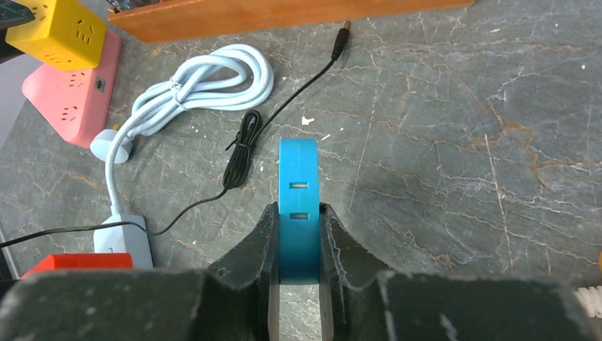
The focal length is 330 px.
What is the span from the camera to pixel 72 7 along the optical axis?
0.335 metres

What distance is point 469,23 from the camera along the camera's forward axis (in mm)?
204

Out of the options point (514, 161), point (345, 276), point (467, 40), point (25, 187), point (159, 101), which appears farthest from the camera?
point (25, 187)

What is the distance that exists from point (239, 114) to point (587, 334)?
0.275m

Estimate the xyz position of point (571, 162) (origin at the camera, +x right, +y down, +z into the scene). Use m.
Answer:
(0.139, -0.004, 0.163)

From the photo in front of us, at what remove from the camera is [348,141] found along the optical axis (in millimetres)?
229

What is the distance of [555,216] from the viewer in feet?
0.531

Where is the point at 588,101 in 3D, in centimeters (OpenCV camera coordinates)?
(14.9, -3.6, 16.5)

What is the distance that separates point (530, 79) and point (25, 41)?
1.435 feet

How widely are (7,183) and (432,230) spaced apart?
606mm

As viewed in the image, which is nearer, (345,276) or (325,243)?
(345,276)

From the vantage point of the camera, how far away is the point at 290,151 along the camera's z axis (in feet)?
0.453

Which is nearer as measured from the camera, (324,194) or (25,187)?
(324,194)

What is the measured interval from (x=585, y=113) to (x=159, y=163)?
330mm

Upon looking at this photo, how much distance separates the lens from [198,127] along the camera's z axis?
0.309m

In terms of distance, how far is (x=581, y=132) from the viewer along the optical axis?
164 mm

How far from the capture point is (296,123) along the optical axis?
0.830 ft

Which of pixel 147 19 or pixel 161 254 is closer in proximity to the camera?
pixel 161 254

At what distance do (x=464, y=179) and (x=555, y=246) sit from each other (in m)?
0.054

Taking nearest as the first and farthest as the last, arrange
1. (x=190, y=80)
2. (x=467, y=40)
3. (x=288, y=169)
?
(x=288, y=169)
(x=467, y=40)
(x=190, y=80)

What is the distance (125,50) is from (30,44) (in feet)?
0.315

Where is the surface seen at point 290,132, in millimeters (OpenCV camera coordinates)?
(-8, -29, 254)

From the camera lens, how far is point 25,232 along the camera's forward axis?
0.436 meters
